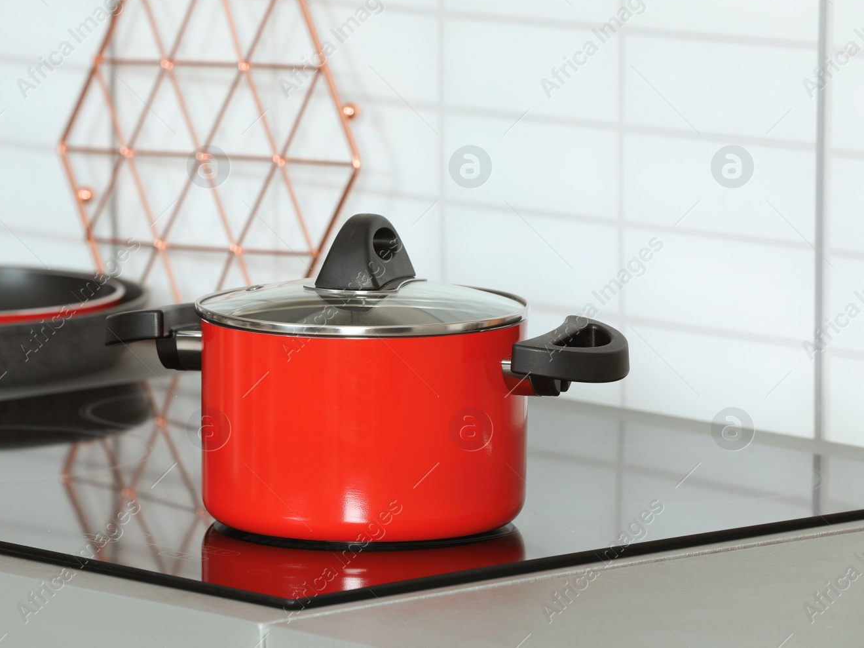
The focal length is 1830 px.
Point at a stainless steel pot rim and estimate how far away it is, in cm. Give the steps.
Pixel: (361, 331)
Endpoints: (198, 312), (521, 321)
Size in the image = √((521 − 198)² + (321 − 312)²) = 323 px
True size ≈ 18.9 cm
Distance = focal length × true size / size in the image = 1830 × 18.9 / 323 = 107.1 cm
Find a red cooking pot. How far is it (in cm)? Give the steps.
Pixel: (366, 394)
Endpoints: (107, 340), (622, 378)
Size in the image = √((622 − 107)² + (378 − 340)²) = 516 px
True size ≈ 30.3 cm
Distance = focal length × true size / size in the image = 1830 × 30.3 / 516 = 107.5 cm
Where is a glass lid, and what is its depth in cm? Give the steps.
Pixel: (362, 307)
Endpoints: (196, 304), (523, 310)
Size in the image = √((523 − 196)² + (310 − 304)²) = 327 px
True size ≈ 19.3 cm
Distance = focal length × true size / size in the image = 1830 × 19.3 / 327 = 108.0 cm
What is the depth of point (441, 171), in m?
1.581
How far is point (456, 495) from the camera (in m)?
1.076
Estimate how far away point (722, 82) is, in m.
1.414
